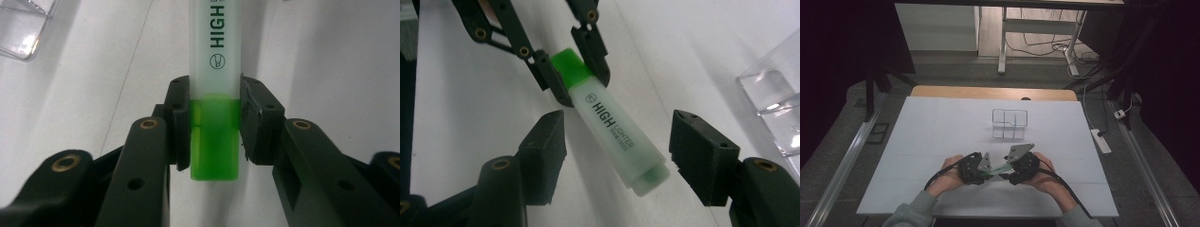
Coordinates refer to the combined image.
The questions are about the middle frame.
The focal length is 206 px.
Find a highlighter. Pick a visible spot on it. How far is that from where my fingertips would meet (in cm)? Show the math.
Where the fingertips would meet: pixel (616, 125), depth: about 11.2 cm
Highlighter: pixel (611, 128), depth: about 12.3 cm
Forward = object depth - fingertip depth = 12.3 - 11.2 = 1.1 cm
Right of the fingertips: about -0.2 cm
Down from the fingertips: about 0.2 cm
Total distance = sqrt(forward^2 + right^2 + down^2) = sqrt(1.1^2 + (-0.2)^2 + 0.2^2) = 1.1 cm
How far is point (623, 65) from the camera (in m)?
0.201
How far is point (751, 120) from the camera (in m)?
0.193
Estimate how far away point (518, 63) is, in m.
0.188
